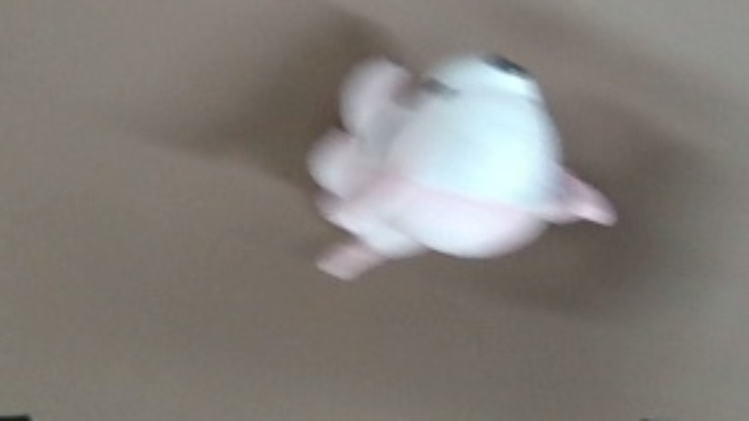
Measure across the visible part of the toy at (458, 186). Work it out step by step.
Real size ~ 10.7 cm
Edges: (440, 66), (469, 256)
Size in pixels = sqrt((469 - 440)**2 + (256 - 66)**2) = 192 px
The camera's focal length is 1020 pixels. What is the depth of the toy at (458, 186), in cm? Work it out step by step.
Distance = focal length * real size / size in pixels = 1020 * 10.7 / 192 = 56.8 cm
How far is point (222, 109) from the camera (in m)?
0.65
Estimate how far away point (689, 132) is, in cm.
78.8
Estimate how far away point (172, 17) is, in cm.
62.4
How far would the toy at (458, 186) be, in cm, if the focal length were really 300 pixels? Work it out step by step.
Distance = focal length * real size / size in pixels = 300 * 10.7 / 192 = 16.7 cm
